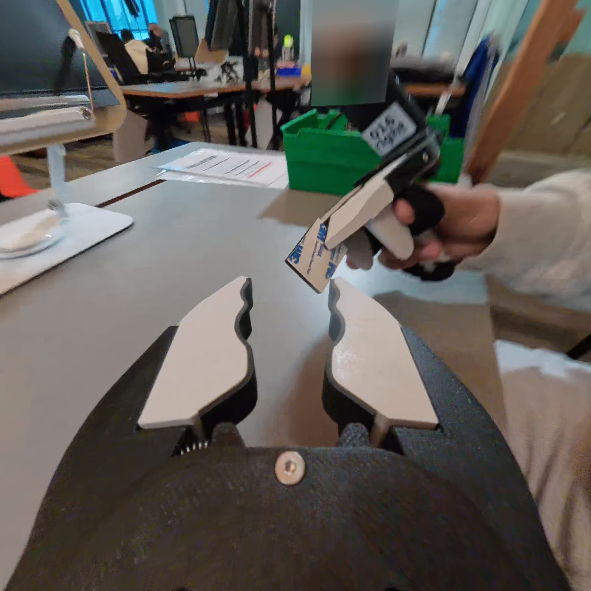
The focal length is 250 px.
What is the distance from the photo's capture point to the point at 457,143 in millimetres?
358

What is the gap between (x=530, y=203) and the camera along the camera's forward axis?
215 millimetres

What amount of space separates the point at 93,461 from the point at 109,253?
35.3 centimetres

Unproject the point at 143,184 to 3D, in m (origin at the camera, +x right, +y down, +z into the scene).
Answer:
(-0.310, -0.227, 0.511)

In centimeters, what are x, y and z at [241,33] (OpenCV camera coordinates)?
(-19.2, -93.5, 89.9)

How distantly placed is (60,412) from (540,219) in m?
0.410

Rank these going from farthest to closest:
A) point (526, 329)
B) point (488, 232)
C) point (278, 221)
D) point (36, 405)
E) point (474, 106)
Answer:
point (474, 106) → point (526, 329) → point (278, 221) → point (488, 232) → point (36, 405)

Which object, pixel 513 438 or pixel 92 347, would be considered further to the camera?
pixel 513 438

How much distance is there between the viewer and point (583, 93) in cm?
281.1

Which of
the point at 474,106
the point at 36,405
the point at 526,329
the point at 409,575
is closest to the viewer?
the point at 409,575

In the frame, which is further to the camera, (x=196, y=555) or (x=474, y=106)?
(x=474, y=106)

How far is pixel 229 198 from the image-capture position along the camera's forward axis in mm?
459

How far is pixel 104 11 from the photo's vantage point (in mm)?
4999

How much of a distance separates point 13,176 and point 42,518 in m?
3.226

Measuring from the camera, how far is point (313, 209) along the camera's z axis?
0.428m

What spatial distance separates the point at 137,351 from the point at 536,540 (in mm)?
252

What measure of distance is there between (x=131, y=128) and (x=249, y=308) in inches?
114.01

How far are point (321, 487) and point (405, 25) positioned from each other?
293.41 inches

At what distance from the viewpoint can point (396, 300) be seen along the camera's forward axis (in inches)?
10.57

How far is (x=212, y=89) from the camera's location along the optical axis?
6.634 feet

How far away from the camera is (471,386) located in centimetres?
19.7

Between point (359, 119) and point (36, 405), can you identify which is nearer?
point (36, 405)

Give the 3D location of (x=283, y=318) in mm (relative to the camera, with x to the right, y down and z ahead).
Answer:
(-12, 22, 248)
